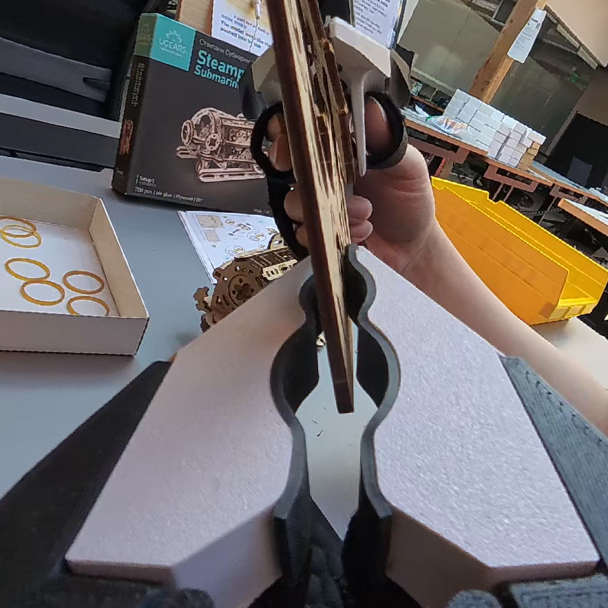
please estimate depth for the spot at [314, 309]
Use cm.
Looks like 11.1 centimetres.
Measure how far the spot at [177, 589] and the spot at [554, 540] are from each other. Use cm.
Looks like 4.4 centimetres.
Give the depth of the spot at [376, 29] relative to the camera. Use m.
It's roughly 0.769 metres from the lens.
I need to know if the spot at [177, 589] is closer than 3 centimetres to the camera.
nope
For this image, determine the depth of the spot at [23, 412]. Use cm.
It's 30.8 centimetres away.
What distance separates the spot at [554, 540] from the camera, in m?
About 0.064 metres from the camera.
